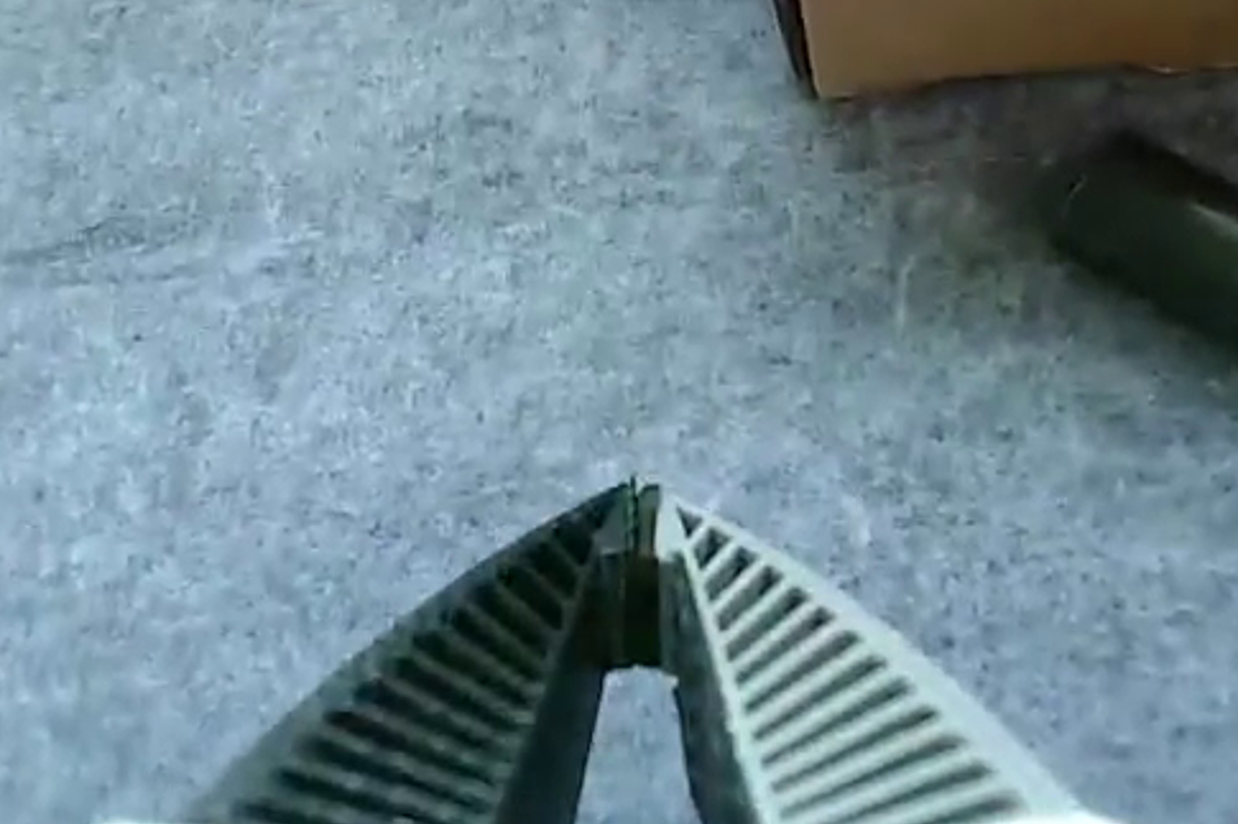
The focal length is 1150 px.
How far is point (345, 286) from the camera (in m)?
0.176
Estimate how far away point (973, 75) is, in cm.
16.3
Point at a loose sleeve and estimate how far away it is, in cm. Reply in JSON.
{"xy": [1208, 253], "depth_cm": 14.2}
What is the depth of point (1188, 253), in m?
0.143
